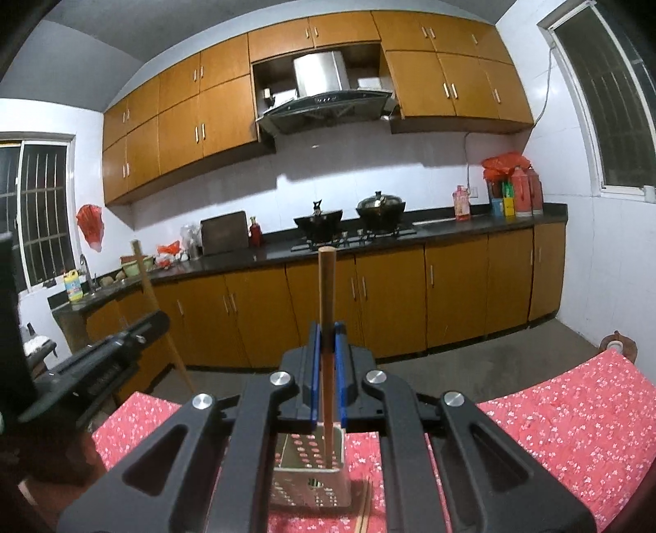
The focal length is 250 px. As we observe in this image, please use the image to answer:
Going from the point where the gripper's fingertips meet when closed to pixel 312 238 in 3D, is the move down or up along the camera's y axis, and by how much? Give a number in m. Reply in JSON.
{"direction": "up", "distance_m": 0.220}

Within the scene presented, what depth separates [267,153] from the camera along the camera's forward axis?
174.3 centimetres

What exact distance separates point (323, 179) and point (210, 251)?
3.502 ft

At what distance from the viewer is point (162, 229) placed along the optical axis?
6.521ft

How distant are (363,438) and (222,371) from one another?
1599 millimetres

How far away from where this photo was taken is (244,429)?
5.5cm

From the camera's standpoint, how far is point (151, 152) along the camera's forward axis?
1454 millimetres

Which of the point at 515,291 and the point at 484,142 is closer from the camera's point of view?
the point at 515,291

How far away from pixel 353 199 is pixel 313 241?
1.582 feet

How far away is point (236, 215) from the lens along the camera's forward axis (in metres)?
1.870

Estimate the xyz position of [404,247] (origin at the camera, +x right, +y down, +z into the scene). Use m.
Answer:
(0.414, -0.110, 1.299)

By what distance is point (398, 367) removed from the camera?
4.623ft

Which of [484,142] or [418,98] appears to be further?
[484,142]

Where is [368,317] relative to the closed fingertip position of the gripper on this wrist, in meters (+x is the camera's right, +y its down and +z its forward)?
(0.233, 0.248, 1.277)

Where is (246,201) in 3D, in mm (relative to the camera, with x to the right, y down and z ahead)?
(-637, -525, 1877)

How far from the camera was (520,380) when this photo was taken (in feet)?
3.157

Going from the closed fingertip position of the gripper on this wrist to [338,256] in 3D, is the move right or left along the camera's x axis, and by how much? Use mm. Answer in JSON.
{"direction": "right", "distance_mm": 58}

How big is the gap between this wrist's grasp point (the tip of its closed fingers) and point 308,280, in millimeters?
1246

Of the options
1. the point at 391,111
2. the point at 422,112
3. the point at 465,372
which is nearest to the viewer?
the point at 465,372

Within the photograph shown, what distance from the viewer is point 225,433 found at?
6.4 cm

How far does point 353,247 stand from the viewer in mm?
1313

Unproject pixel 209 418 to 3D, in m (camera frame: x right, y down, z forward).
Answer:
(-0.034, 0.044, 0.058)

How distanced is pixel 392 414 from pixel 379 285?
4.341 feet

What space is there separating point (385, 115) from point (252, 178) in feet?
3.707

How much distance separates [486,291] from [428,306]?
0.402 m

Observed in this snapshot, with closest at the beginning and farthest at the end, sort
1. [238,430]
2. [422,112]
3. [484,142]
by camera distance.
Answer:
[238,430]
[422,112]
[484,142]
